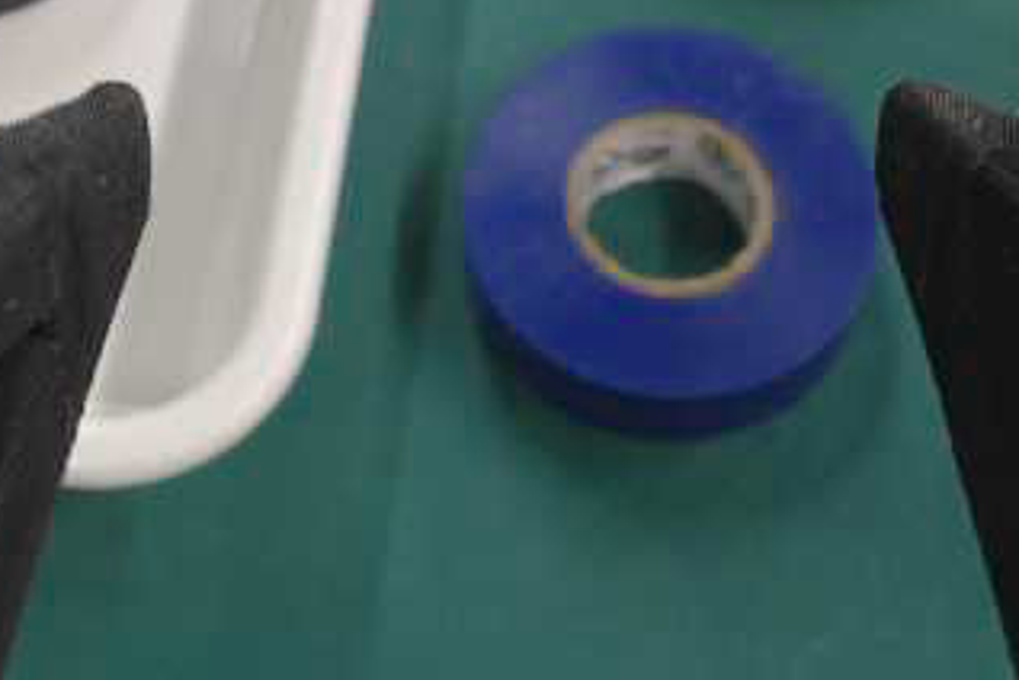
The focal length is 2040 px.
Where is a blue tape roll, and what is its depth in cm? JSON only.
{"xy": [712, 354], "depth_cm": 34.7}
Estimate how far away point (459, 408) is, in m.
0.361
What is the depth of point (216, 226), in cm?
37.9
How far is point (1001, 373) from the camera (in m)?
0.138
